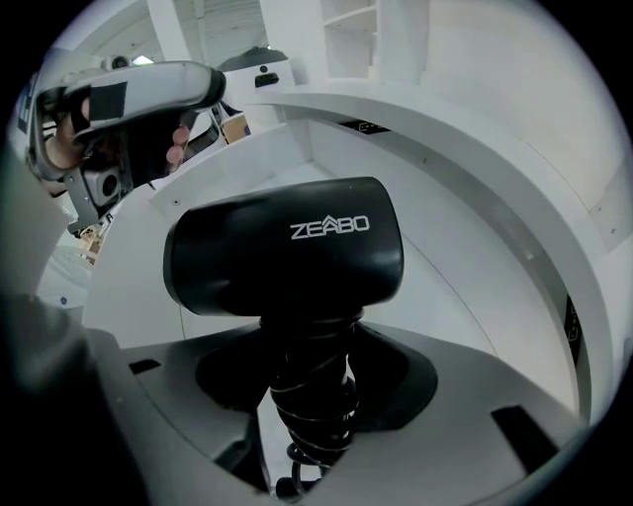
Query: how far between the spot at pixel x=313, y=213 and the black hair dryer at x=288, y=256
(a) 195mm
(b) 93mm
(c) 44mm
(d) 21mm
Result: d
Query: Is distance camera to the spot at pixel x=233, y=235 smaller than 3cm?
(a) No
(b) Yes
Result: a
